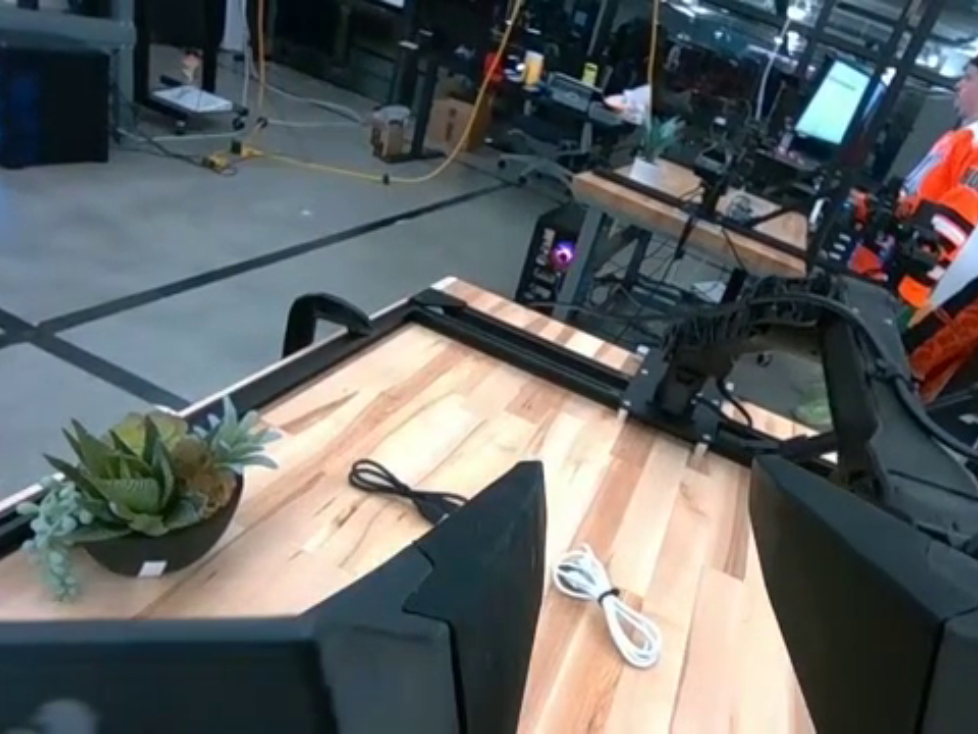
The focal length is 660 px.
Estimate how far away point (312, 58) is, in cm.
501.9
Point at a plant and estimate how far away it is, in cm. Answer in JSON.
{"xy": [147, 478], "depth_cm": 39.5}
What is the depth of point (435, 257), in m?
3.229
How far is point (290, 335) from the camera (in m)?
0.773
